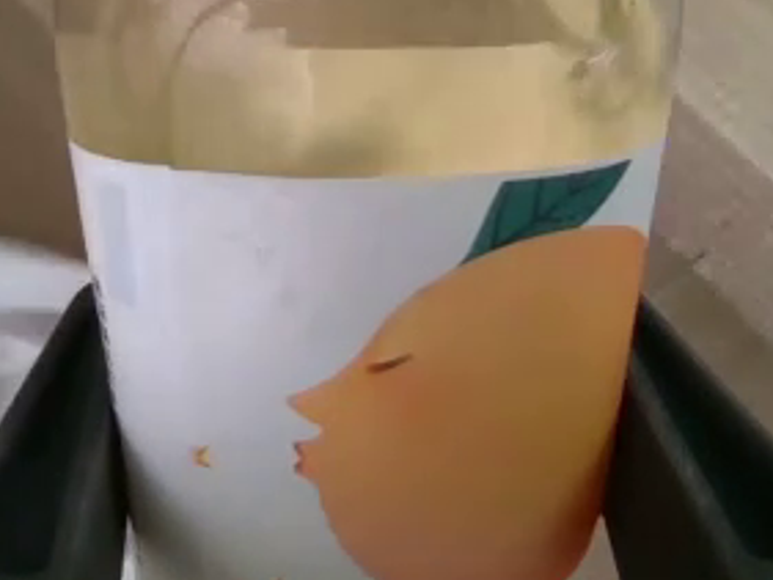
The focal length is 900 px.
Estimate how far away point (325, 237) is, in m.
0.076
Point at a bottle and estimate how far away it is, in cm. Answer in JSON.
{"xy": [369, 26], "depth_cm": 7.2}
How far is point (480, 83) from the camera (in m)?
0.073
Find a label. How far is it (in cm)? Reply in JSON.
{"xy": [369, 322], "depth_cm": 7.9}
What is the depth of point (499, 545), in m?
0.093
